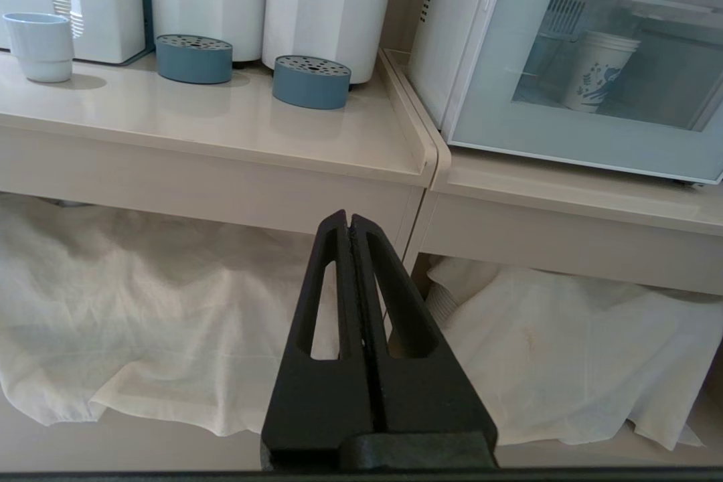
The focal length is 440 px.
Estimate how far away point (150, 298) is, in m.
0.755
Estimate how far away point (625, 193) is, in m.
0.556
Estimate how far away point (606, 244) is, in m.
0.543
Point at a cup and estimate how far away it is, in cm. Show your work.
Pixel: (598, 69)
Edge pixels: (576, 61), (615, 80)
Span in pixels = √((615 − 576)² + (80 − 61)²) = 43 px
Physical span ≈ 6.3 cm
Distance = focal length × physical span ÷ span in pixels = 440 × 6.3 ÷ 43 = 64.5 cm
